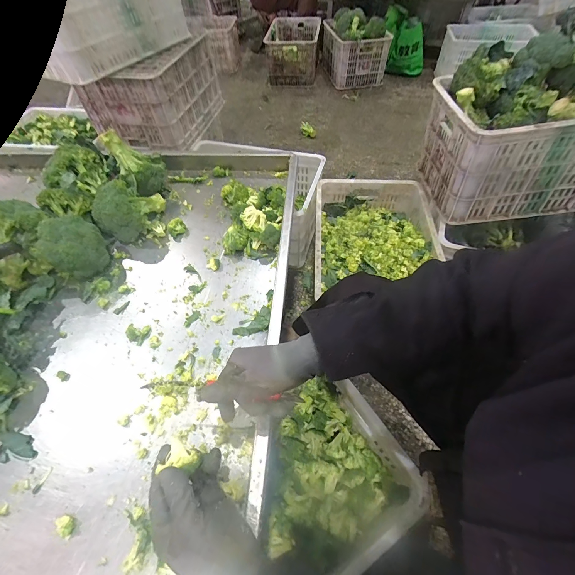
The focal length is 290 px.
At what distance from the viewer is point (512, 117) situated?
2.532 feet

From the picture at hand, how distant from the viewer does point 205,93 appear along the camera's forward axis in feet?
3.741

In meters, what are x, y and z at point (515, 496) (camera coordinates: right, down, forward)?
(0.166, 0.152, 0.211)

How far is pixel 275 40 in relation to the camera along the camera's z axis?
1675mm

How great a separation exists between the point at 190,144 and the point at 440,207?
3.041ft

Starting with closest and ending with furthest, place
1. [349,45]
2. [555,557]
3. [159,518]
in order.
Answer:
[555,557] → [159,518] → [349,45]

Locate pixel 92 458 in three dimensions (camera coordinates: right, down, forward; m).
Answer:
(-0.292, 0.256, 0.433)

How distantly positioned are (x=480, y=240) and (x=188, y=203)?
0.905 meters

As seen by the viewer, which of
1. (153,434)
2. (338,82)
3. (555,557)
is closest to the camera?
(555,557)

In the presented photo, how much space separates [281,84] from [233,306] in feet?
5.930

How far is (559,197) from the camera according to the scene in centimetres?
77.3

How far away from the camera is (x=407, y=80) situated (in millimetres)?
1861

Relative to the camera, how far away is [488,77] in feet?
2.437

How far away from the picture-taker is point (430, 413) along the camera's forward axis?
0.421 m

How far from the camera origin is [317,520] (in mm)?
535

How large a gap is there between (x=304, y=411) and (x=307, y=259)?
61.1 centimetres

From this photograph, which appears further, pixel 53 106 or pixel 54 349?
pixel 53 106

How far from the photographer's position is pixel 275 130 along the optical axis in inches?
64.36

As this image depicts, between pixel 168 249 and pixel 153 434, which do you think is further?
pixel 168 249

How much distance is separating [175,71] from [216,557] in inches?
47.93

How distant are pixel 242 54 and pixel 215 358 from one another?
2.285 meters

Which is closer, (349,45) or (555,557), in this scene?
(555,557)

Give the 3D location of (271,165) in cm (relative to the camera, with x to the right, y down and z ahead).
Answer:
(-4.3, -33.6, 79.7)
